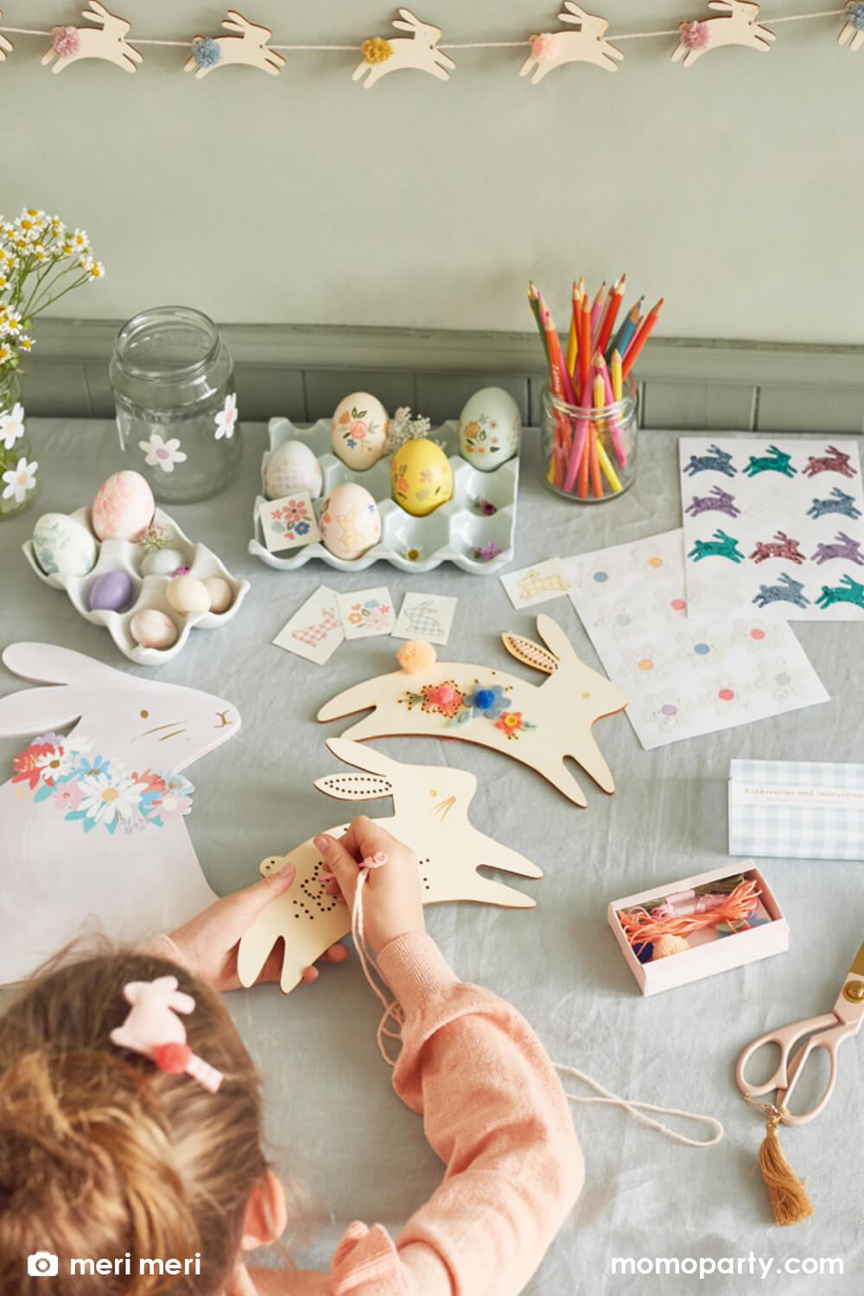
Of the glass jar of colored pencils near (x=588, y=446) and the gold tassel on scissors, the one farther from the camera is the glass jar of colored pencils.
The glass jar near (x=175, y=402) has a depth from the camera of 1.35 m.
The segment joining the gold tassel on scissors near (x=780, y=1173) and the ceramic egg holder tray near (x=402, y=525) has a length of 0.53 m.
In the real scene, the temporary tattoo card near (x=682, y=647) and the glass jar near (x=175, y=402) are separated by 0.41 m, point to point.
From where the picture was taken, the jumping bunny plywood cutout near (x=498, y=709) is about 1.23 m away.
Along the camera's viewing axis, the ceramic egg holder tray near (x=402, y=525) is 1.33 m out.
